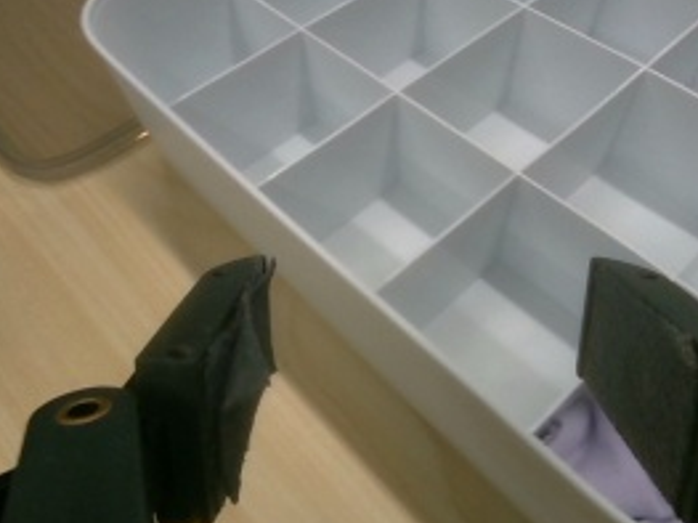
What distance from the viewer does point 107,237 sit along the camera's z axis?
0.270 metres

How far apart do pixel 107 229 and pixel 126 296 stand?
0.039 metres

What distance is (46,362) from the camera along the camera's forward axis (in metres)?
0.239

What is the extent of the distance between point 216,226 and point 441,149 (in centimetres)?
11.0

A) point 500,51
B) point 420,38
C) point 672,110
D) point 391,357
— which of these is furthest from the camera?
point 420,38

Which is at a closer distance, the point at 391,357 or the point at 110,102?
the point at 391,357

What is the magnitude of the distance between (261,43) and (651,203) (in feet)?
0.636

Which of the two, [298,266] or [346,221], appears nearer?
[298,266]

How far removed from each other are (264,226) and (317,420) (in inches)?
2.97

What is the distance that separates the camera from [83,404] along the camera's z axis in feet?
0.223

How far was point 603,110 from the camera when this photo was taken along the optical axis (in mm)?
224

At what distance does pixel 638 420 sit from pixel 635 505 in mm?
120

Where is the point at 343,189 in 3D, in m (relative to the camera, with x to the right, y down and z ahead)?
(-0.002, -0.030, 0.242)

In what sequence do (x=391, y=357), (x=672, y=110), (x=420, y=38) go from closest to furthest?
(x=391, y=357) < (x=672, y=110) < (x=420, y=38)

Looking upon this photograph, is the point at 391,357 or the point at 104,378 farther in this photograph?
the point at 104,378

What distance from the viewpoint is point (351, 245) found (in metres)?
0.254

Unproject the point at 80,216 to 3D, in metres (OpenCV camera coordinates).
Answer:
(-0.127, -0.022, 0.279)

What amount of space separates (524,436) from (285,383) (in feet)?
0.381

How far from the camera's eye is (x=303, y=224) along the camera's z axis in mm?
238

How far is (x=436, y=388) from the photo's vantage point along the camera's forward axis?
163 mm

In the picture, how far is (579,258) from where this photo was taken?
20.4cm

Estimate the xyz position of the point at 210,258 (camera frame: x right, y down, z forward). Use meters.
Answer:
(-0.061, -0.001, 0.260)

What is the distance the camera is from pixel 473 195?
0.230m
